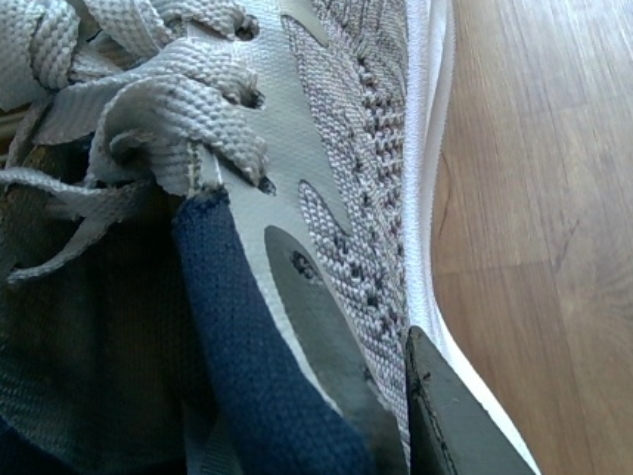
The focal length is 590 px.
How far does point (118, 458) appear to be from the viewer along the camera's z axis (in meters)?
0.10

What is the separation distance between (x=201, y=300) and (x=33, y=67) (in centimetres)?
4.6

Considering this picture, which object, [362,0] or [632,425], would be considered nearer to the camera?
[362,0]

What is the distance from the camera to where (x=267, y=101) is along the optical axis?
0.272 ft

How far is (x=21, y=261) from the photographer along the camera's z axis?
0.284ft

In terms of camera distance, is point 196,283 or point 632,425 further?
point 632,425

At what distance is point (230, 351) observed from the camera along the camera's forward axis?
64mm

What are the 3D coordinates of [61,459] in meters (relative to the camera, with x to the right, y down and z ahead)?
(-0.038, 0.033, 0.091)

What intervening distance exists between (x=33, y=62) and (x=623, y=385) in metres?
0.48

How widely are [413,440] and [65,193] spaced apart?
5.8cm

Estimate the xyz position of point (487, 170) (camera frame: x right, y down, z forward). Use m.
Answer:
(0.162, -0.063, 0.547)

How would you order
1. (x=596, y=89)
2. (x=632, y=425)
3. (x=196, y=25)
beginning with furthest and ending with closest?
(x=596, y=89)
(x=632, y=425)
(x=196, y=25)

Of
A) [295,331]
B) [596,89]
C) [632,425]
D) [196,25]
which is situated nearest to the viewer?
[295,331]

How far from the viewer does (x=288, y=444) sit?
0.06 m

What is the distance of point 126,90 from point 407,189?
6.1cm

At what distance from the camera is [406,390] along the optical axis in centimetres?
8.2

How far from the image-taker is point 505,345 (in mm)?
494

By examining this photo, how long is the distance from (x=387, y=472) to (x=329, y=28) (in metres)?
0.08

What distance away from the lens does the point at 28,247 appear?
0.09 metres

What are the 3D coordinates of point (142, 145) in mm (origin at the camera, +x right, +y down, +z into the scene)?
(-22, -12, 76)

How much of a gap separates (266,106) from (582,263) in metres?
0.47

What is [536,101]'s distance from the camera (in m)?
0.56

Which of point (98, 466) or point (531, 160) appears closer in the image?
point (98, 466)
